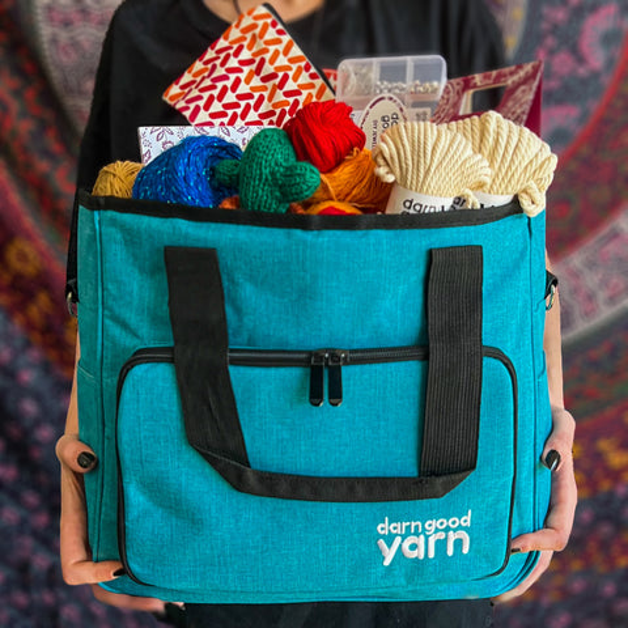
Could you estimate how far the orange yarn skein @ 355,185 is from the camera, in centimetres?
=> 95 centimetres
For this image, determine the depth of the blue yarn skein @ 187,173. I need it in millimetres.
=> 913 millimetres
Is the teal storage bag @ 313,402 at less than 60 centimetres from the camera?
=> no
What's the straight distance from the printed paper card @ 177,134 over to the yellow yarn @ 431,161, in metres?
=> 0.26 metres
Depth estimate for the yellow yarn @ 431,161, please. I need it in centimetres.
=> 89 centimetres
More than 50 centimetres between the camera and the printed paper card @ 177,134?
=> yes
